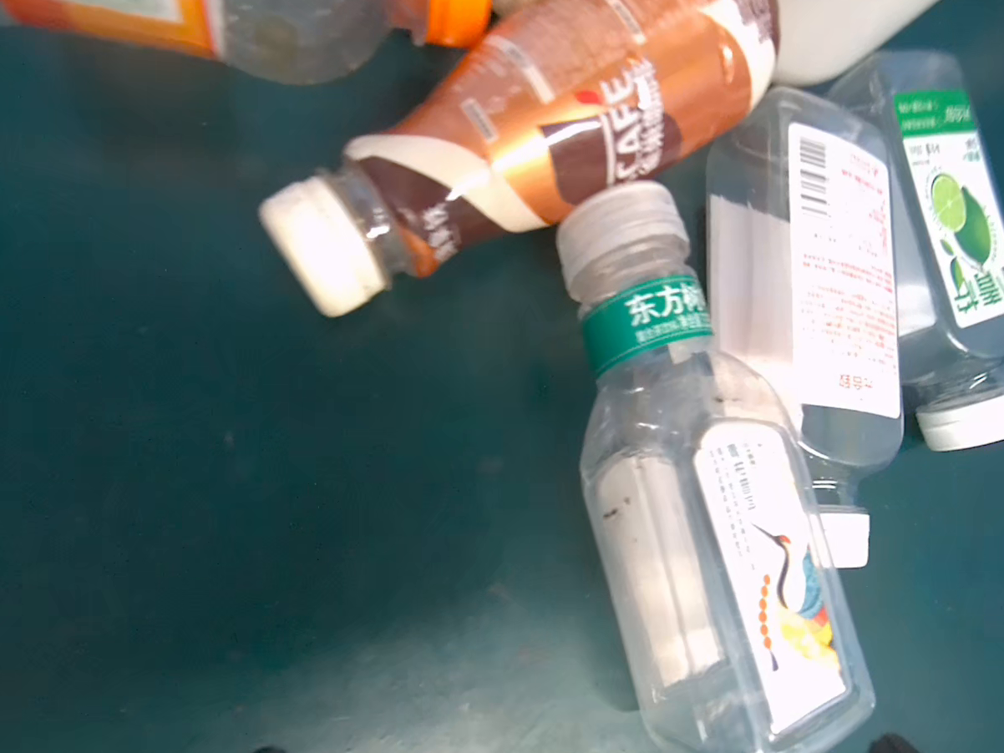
(1) If the arm on the image's right takes whichever of the two is further right, which does it take, the bottle at (x=753, y=685) or the white cap at (x=307, y=219)?
A. the white cap
B. the bottle
Solution: B.
(2) A mislabeled point sits on the white cap at (x=307, y=219) although it was supposed to mark the bottle at (x=753, y=685). Is the mistake an offset to the right or left?
A. right
B. left
Solution: B.
(3) Which one could be packed into the other's tight-fitting case, the bottle at (x=753, y=685) or the white cap at (x=307, y=219)?
A. the bottle
B. the white cap
Solution: B.
(4) A case fits the white cap at (x=307, y=219) snugly. Would there be room to spare if the bottle at (x=753, y=685) were put in it instead?
A. no
B. yes
Solution: A.
